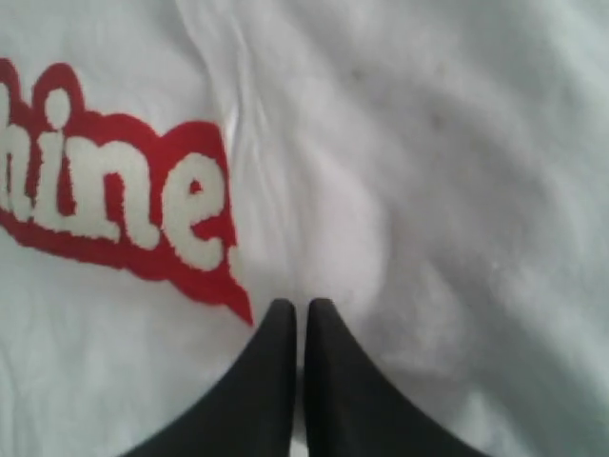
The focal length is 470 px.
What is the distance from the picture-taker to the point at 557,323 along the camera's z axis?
0.104 metres

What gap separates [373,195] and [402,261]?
0.064 ft

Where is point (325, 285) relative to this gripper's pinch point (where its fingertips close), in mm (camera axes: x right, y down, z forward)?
(7, -10, 15)

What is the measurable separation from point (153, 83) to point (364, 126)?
0.286ft

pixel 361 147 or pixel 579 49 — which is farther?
pixel 361 147

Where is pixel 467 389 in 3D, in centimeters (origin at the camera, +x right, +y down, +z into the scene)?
(4.2, 4.6, 12.0)

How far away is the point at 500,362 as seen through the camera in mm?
114

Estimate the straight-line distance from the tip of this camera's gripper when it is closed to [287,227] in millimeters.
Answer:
34

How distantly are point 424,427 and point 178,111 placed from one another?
0.135 m

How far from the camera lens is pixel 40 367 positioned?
239 mm

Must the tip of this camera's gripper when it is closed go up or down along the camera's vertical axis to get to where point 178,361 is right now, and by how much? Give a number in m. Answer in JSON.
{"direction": "down", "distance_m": 0.029}

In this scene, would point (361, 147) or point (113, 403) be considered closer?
point (361, 147)

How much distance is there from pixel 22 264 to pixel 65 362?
0.055 meters

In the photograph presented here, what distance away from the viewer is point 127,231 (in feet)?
0.638

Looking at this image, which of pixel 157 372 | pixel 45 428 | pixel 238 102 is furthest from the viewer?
pixel 45 428

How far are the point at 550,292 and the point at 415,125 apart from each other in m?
0.050

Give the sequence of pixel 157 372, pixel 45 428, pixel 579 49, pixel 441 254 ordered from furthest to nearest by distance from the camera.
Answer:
pixel 45 428 → pixel 157 372 → pixel 441 254 → pixel 579 49

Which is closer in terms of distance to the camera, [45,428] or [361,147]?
[361,147]

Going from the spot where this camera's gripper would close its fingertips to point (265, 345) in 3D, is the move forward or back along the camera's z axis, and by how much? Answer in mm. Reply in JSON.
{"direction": "back", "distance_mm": 29}

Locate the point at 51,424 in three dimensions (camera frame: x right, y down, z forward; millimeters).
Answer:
(-126, 108, 238)

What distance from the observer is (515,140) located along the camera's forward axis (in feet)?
0.347

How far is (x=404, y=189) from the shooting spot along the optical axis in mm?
125

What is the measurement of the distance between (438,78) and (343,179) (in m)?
0.037

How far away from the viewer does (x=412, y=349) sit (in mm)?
126

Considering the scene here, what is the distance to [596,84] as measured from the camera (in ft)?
0.313

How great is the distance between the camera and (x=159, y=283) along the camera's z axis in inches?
7.48

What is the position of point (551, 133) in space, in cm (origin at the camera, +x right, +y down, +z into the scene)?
(5.4, -1.6, 10.2)
